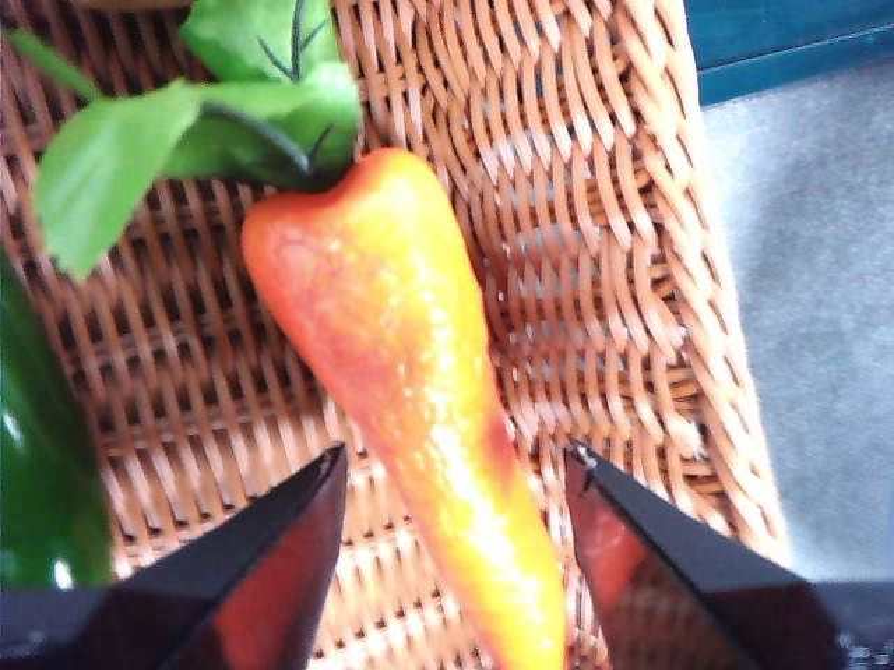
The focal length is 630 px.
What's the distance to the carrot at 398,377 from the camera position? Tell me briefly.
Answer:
121 mm or so.
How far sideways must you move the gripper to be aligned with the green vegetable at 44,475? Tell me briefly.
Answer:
Close to 74 mm to the left.
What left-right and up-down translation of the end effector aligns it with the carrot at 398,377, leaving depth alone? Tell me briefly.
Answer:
Approximately 12 mm to the left and 21 mm up.
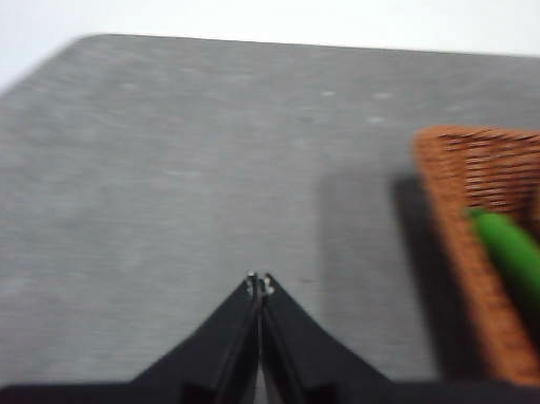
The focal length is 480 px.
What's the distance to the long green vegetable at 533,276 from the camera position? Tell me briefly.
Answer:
262 mm or so.
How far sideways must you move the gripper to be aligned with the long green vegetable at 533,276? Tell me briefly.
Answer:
Close to 147 mm to the right.
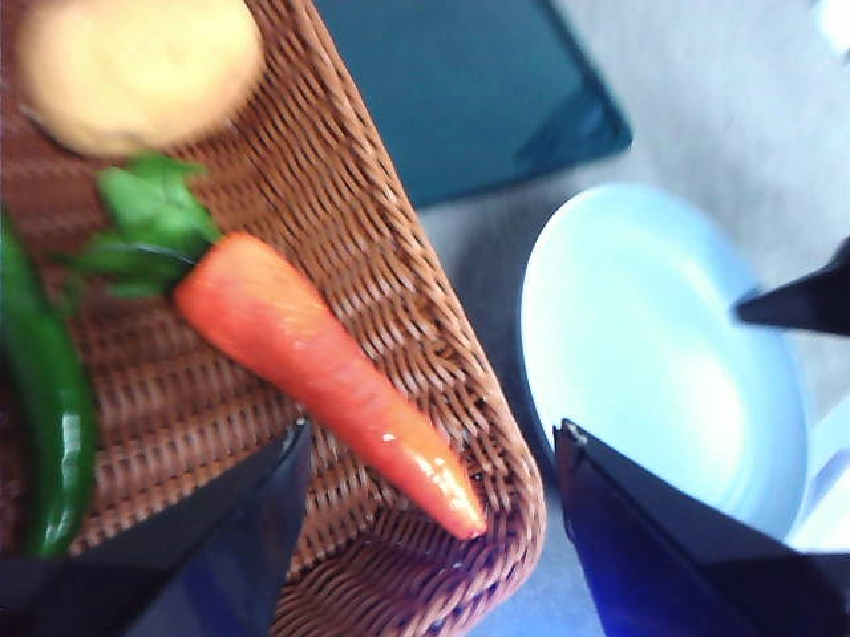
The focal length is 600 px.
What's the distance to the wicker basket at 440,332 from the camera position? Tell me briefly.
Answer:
237 mm or so.
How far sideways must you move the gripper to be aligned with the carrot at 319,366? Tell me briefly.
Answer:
Close to 42 mm to the left.
